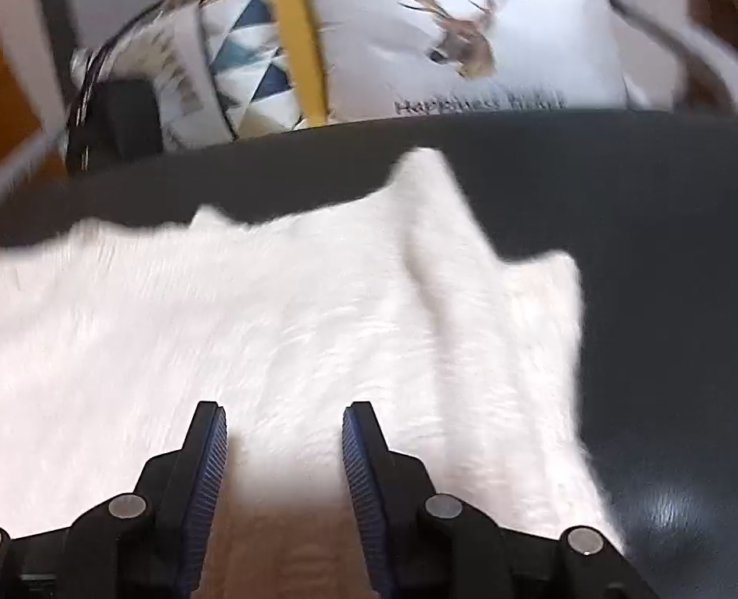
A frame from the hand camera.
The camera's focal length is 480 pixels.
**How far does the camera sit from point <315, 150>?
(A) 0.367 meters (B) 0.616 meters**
(A)

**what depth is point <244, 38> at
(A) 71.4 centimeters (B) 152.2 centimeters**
(A)

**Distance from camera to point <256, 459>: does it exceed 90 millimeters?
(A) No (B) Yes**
(B)

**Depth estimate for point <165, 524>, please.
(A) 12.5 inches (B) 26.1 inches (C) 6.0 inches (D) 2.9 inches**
(D)

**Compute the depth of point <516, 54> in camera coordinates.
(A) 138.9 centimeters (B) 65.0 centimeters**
(B)

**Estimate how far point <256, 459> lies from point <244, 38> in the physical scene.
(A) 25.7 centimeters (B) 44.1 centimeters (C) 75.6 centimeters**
(C)

